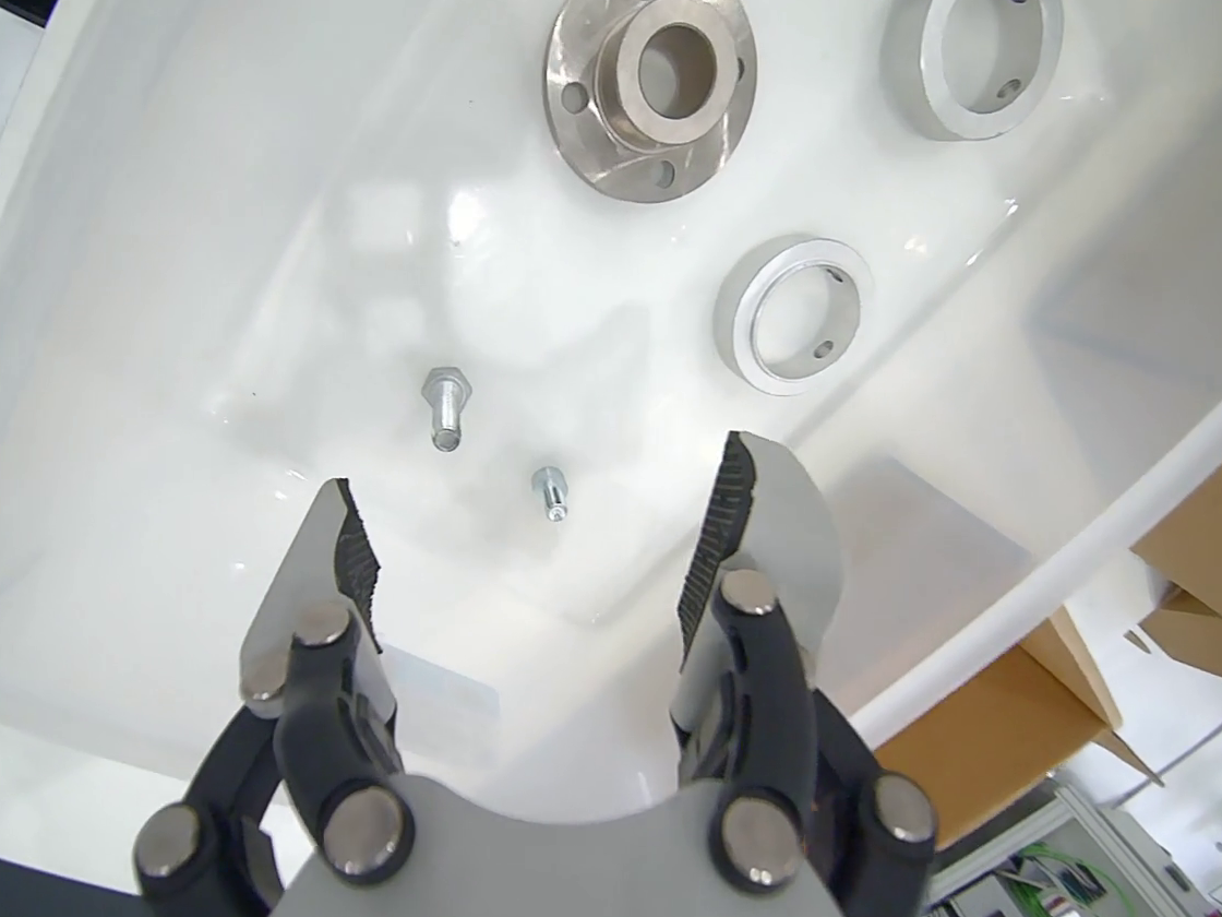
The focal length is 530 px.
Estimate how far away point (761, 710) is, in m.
0.070
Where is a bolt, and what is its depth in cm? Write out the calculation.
Position in the image: (446, 386)
Opposite edges: (446, 367), (446, 451)
Apparent size = 451 - 367 = 84 px
Actual size ≈ 2.7 cm
Depth = focal length × actual size / apparent size = 530 × 2.7 / 84 = 17.0 cm
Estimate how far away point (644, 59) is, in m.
0.121
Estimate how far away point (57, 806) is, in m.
0.249
